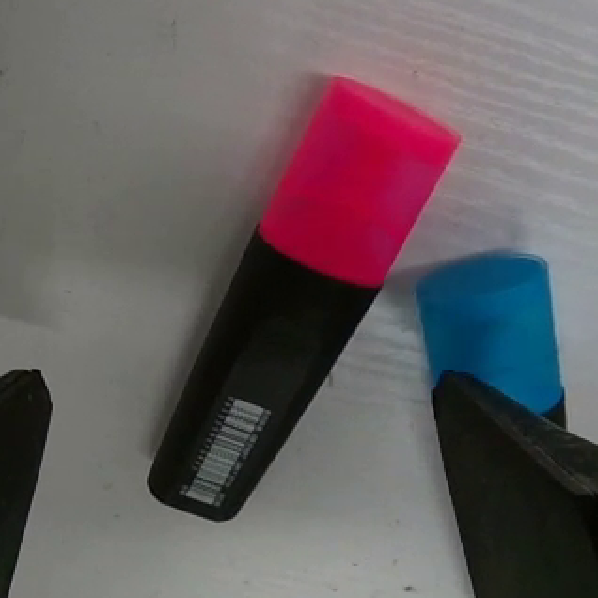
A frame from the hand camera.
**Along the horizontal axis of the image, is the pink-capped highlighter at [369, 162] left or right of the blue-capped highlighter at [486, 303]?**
Left

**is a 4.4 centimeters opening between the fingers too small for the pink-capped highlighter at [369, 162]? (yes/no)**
No

